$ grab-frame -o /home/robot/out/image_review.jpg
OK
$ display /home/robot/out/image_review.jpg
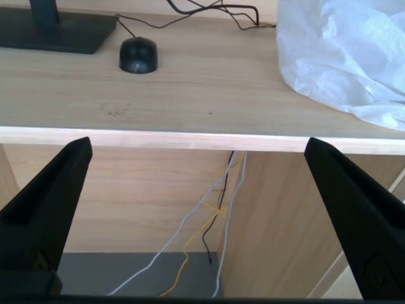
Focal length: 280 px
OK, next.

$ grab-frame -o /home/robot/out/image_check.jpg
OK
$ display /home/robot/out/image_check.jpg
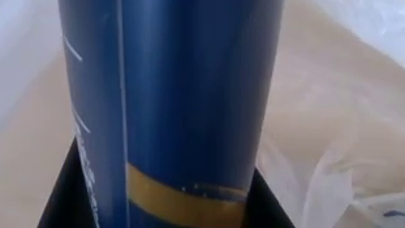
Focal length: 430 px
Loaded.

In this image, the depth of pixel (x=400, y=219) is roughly 18.1 centimeters.
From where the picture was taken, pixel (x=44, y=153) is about 20.6 centimeters away.
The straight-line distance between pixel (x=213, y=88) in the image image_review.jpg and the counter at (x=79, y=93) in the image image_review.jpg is 15.8 centimeters.
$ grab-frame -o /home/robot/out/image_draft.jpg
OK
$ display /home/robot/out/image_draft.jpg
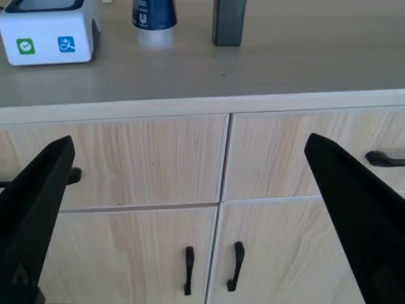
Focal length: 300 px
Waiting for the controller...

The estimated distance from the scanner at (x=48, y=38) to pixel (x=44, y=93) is 6.1 centimeters.
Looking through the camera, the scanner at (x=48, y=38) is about 28.8 centimeters away.
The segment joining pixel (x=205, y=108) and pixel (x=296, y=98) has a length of 8.5 centimeters.
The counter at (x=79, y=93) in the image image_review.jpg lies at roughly 30.4 centimeters from the camera.
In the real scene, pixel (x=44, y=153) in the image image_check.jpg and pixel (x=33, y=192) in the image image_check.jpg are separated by 2.3 centimeters, point to point.
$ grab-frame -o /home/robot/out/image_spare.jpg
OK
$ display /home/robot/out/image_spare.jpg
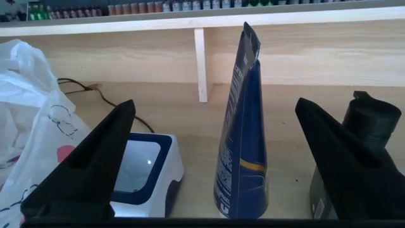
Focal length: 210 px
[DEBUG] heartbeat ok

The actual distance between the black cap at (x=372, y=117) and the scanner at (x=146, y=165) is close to 22.1 centimeters.
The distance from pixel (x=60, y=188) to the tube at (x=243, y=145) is 10.2 centimeters.
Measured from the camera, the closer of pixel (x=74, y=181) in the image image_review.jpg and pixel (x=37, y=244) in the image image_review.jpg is pixel (x=37, y=244) in the image image_review.jpg.
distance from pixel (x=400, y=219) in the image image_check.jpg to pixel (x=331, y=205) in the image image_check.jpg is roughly 2.5 centimeters
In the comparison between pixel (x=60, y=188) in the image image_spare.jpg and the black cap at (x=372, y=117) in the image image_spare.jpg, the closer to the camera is pixel (x=60, y=188) in the image image_spare.jpg.
